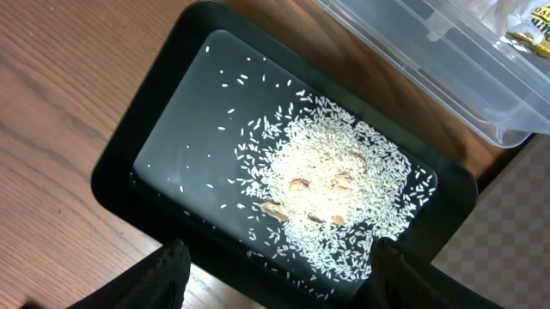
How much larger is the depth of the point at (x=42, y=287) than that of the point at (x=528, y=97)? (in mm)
73 mm
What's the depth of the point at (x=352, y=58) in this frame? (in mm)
244 mm
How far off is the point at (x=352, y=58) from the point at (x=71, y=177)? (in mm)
287 mm
